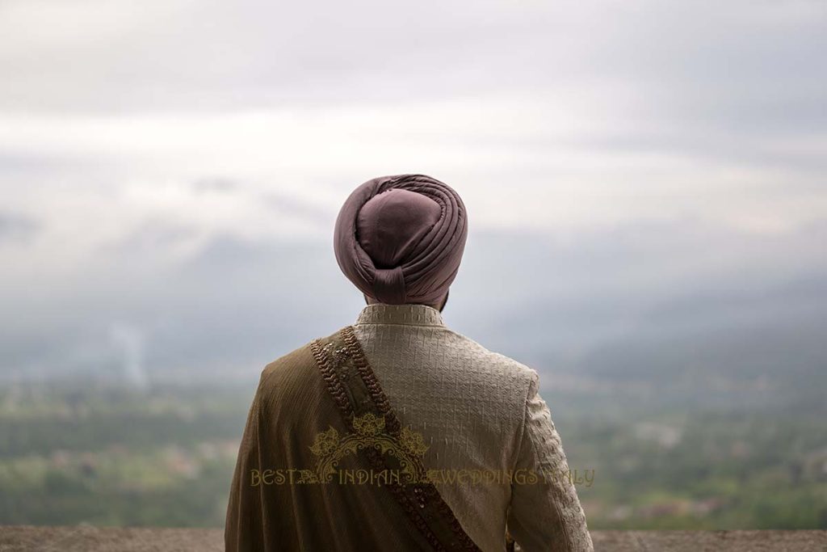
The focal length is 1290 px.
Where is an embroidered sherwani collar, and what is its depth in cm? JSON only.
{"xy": [400, 314], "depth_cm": 218.3}
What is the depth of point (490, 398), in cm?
213.3
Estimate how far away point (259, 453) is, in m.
2.198
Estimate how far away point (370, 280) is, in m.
2.138
